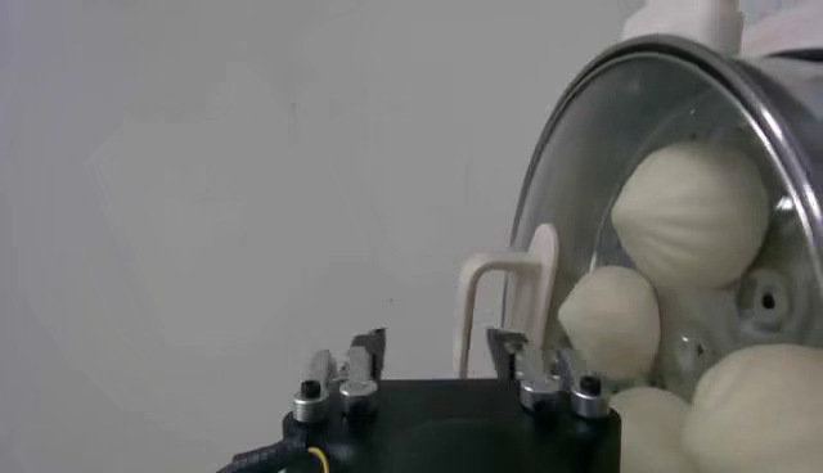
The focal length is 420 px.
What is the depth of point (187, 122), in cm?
51.4
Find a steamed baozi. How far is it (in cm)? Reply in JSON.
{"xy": [689, 211], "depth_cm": 19.9}
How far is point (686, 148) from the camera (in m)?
0.214
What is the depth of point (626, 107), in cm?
24.5
